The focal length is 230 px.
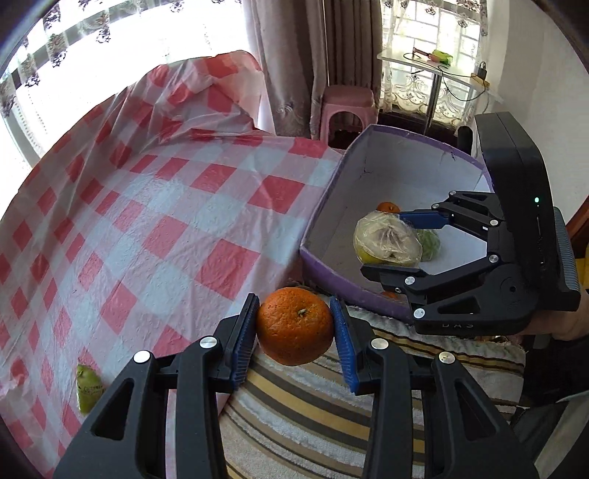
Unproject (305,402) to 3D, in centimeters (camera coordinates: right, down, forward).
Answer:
(0.7, 12.0, 14.3)

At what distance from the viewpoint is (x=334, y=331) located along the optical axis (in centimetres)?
10.6

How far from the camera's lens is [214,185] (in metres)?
0.302

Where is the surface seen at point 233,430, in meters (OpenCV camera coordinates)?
(-0.051, 0.154, 0.137)

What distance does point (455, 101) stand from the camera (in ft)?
3.797

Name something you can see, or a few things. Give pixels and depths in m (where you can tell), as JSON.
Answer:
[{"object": "small white table", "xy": [434, 69]}, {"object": "red-and-white checked plastic cloth", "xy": [157, 221], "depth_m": 0.277}, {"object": "pink stool", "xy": [348, 108], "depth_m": 0.995}, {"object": "striped cushion", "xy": [313, 412], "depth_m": 0.136}, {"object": "purple-rimmed white box", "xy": [324, 272], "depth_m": 0.216}]

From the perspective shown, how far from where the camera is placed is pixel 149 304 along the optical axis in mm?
211

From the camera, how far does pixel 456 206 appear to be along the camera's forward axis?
162 millimetres

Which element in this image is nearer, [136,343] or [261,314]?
[261,314]

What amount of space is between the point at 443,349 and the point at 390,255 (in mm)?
108

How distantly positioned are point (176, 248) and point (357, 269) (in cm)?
25.4

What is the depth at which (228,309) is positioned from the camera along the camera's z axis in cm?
20.4

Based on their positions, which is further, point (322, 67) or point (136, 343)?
point (322, 67)

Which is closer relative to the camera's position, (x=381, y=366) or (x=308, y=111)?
(x=381, y=366)

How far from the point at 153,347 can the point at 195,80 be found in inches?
15.78

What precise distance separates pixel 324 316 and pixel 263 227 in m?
0.166

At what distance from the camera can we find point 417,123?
55.87 inches

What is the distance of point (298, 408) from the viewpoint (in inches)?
5.51
